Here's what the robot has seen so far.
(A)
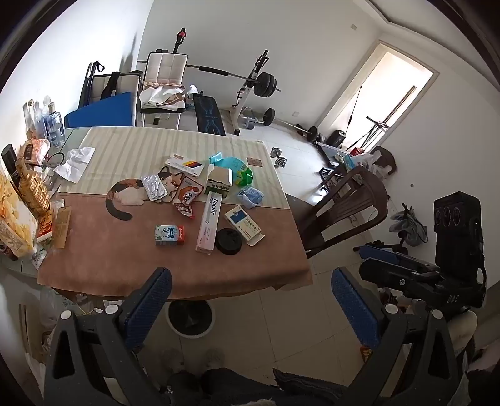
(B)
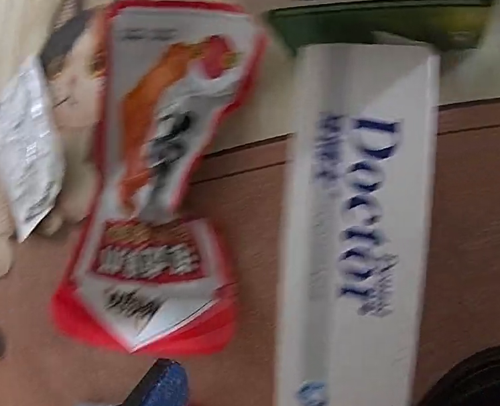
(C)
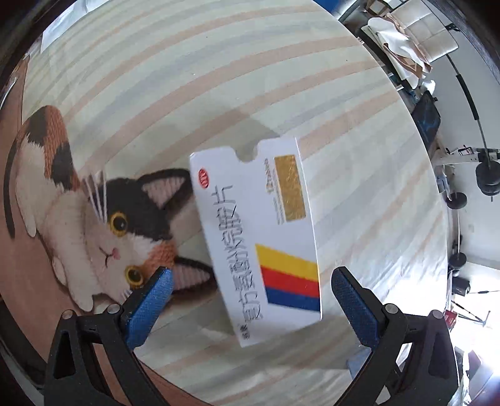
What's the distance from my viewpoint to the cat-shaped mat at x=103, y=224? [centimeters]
10.8 cm
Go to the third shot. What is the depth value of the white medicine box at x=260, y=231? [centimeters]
11.6 cm
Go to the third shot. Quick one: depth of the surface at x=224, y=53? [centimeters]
11.7 cm
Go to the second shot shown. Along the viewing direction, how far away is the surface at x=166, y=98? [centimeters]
18.4 cm
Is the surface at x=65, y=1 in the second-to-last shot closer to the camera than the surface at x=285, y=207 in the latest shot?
no
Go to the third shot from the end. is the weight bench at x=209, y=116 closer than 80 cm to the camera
no
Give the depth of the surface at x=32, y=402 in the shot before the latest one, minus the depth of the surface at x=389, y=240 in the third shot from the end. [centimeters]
-150.2 cm
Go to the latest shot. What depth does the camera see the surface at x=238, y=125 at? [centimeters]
12.4 cm
